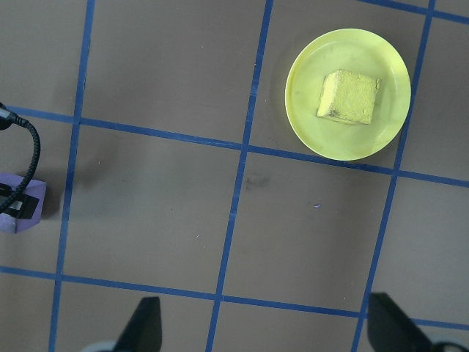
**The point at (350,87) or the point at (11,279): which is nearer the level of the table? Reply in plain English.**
The point at (11,279) is lower.

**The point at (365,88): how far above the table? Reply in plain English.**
It's 6.3 centimeters up.

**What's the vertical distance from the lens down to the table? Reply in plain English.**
It's 50.7 centimeters up.

